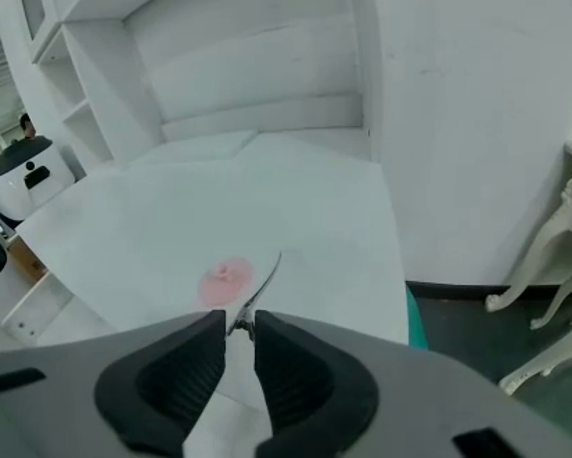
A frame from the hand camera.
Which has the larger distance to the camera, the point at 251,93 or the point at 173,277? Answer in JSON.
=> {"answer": "point at 251,93"}
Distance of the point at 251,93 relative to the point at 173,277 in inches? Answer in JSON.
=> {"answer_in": 21.4}
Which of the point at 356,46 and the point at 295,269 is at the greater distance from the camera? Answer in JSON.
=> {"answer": "point at 356,46"}
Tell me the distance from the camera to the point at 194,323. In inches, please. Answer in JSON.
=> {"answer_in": 3.5}
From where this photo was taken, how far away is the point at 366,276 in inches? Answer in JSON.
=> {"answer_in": 7.5}
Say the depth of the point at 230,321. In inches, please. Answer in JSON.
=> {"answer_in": 6.6}
